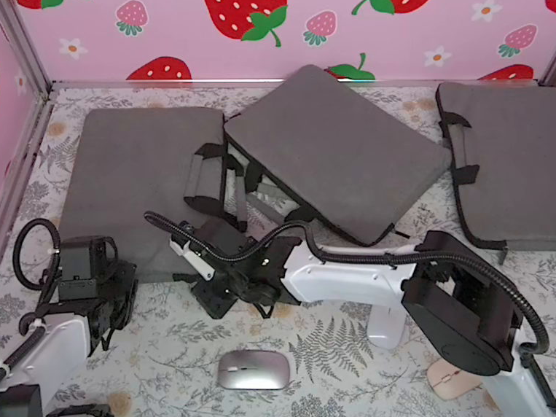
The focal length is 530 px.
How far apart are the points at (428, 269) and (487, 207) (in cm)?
50.7
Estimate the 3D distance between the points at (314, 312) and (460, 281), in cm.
37.8
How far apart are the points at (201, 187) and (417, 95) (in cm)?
54.7
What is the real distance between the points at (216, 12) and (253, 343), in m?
0.66
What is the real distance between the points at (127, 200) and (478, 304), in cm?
67.1
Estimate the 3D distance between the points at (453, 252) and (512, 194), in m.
0.55
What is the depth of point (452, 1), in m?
1.10
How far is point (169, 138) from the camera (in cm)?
109.4
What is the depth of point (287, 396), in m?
0.82
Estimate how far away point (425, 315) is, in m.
0.50
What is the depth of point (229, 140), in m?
1.09
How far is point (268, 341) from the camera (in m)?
0.87
